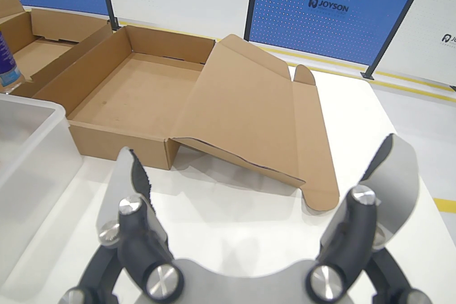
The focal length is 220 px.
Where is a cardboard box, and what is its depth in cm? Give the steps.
Location: (148, 91)
Edges: (63, 72), (326, 134)
Span in the image = √((326 - 63)² + (134 - 72)²) = 270 px
Real span ≈ 48.0 cm
Depth = focal length × real span / span in the image = 220 × 48.0 / 270 = 39.1 cm
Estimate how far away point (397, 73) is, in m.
2.488
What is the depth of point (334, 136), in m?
0.428
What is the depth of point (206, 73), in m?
0.392
